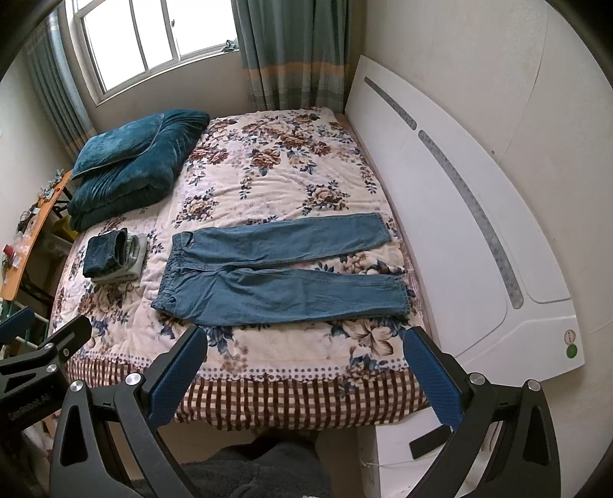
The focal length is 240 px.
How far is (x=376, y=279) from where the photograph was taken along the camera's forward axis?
30.17 inches

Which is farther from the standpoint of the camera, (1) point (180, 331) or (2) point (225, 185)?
(2) point (225, 185)

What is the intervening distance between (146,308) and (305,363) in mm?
598

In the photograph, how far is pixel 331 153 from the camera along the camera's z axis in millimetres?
1159

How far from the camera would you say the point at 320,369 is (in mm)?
621

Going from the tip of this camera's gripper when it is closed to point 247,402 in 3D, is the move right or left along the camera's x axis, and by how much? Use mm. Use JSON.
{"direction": "left", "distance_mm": 157}

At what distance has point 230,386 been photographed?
588 mm

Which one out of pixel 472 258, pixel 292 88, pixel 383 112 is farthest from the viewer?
pixel 292 88

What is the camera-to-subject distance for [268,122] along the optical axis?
1.331 meters

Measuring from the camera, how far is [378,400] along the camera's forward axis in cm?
56.3

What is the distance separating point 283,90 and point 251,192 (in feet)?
3.376

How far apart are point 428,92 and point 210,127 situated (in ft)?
4.447

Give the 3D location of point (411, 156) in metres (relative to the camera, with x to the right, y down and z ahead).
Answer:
(0.437, -0.420, 0.823)

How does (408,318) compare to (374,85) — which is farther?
(374,85)

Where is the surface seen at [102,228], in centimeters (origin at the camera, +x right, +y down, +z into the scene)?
(-112.3, -18.1, 95.6)

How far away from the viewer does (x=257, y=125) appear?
1.318 meters

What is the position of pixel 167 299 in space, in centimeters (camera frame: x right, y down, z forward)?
(-47.0, 13.4, 71.3)

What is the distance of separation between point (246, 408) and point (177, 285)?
18.77 inches

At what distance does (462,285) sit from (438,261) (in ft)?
0.448

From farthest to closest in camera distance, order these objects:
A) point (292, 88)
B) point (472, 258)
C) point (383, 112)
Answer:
point (292, 88), point (383, 112), point (472, 258)

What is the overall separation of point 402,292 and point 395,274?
7.9 cm

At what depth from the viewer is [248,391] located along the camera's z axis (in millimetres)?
579

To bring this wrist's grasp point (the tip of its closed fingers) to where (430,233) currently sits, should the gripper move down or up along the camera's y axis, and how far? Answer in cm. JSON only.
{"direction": "up", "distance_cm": 13.3}

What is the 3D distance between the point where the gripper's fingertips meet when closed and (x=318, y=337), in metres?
0.578

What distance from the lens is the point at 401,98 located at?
81.6 centimetres

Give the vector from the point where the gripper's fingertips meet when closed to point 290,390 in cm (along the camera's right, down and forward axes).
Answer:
(-3.8, 32.3, 45.7)

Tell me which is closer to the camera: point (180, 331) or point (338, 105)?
point (180, 331)
